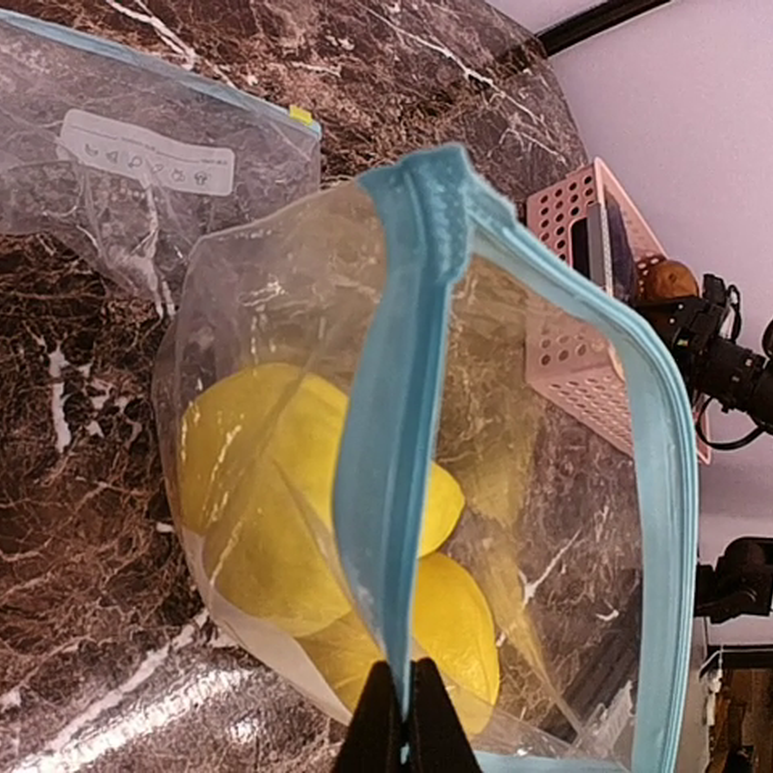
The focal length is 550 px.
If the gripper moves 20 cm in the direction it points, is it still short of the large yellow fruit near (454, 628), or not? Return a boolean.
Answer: false
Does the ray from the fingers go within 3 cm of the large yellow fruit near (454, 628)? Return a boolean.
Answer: false
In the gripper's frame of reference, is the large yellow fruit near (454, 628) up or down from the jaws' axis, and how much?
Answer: down: 6.3 cm
